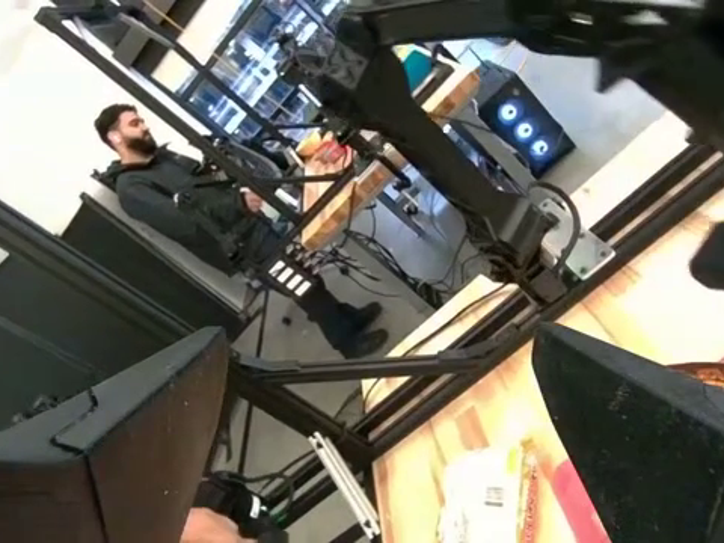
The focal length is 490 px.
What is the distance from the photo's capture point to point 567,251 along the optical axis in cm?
62.2

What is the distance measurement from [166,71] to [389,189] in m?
2.950

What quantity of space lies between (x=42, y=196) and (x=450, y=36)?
396.8 centimetres

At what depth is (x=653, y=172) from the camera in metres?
0.653

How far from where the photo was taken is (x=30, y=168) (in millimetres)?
3441

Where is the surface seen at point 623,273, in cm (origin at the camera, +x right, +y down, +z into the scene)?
(31.3, 0.3, 59.7)

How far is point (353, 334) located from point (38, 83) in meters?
2.930

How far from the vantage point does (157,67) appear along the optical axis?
4507 mm

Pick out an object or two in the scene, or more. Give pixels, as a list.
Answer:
- person [166,180]

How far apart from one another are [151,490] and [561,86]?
10.449 feet

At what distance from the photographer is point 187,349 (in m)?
0.090

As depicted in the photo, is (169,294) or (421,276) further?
(169,294)

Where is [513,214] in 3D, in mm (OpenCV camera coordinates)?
(171, -64, 562)

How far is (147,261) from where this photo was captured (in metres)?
3.583

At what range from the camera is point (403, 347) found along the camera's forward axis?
847 millimetres

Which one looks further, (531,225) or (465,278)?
(465,278)

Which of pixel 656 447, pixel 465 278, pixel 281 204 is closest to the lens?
pixel 656 447

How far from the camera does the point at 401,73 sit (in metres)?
0.479
